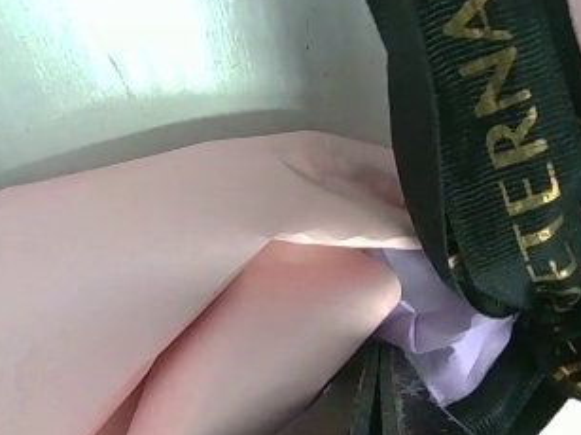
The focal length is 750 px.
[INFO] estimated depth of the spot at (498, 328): 137 mm
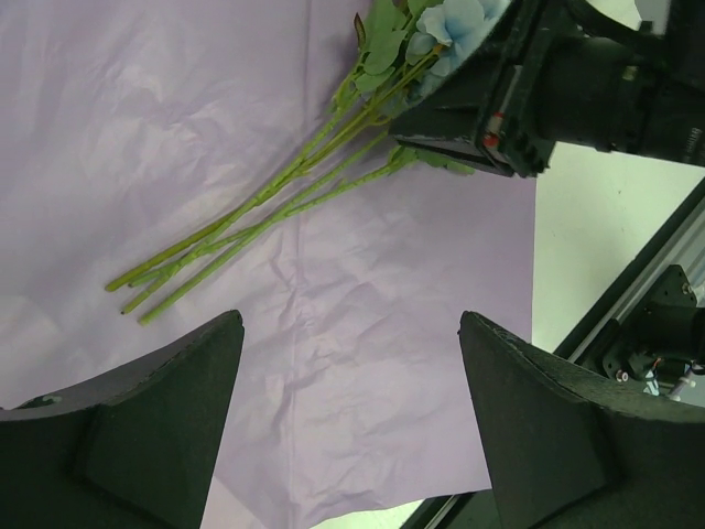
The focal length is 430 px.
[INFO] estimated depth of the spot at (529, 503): 93 mm
